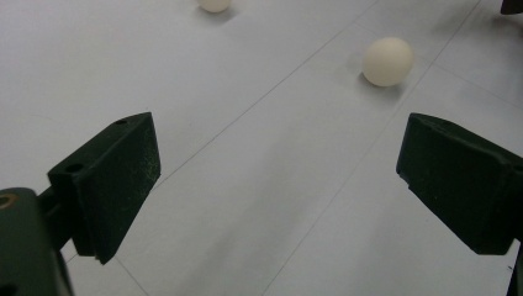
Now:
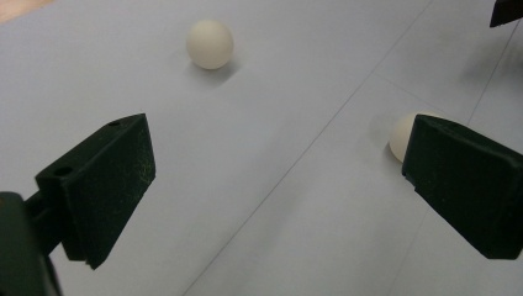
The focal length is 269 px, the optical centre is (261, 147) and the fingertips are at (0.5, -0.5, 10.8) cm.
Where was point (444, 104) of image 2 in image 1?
[414, 47]
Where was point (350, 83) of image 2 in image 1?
[334, 28]
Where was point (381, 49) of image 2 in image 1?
[363, 6]
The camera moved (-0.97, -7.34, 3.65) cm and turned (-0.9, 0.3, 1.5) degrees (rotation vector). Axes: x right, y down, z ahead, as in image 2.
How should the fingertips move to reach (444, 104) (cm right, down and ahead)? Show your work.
In image 1: (414, 47)
Lens distortion: small
Corrected for the turn = (414, 47) rotated by (0.9, -0.3, -1.5) degrees = (410, 38)
Parallax in y = 38 - 104 = -66 px
Pixels from centre = 38 - 147 = -109 px
Depth = (focal length * move down - pixels from centre * move ahead) / parallax = (269 * (-7.34) - (-109) * 3.65) / (-66) = (-1974.46 - (-397.85)) / (-66) = -1576.61 / (-66) = 23.9 cm
Right of the camera ≈ 16.5 cm
Down from the camera ≈ -3.9 cm
From the fingertips = (right, down, depth) - fingertips = (16.5, -3.9, 23.9) - (0.5, -0.5, 10.8) = (16.0, -3.4, 13.1) cm
Between the fingers? no
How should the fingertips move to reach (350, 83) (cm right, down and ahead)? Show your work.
In image 1: (334, 28)
Lens distortion: small
Corrected for the turn = (334, 28) rotated by (0.9, -0.3, -1.5) degrees = (330, 21)
Parallax in y = 21 - 83 = -62 px
Pixels from centre = 21 - 147 = -126 px
Depth = (focal length * move down - pixels from centre * move ahead) / parallax = (269 * (-7.34) - (-126) * 3.65) / (-62) = (-1974.46 - (-459.9)) / (-62) = -1514.56 / (-62) = 24.4 cm
Right of the camera ≈ 8.2 cm
Down from the camera ≈ -5.9 cm
From the fingertips = (right, down, depth) - fingertips = (8.2, -5.9, 24.4) - (0.5, -0.5, 10.8) = (7.7, -5.4, 13.6) cm
Between the fingers? no
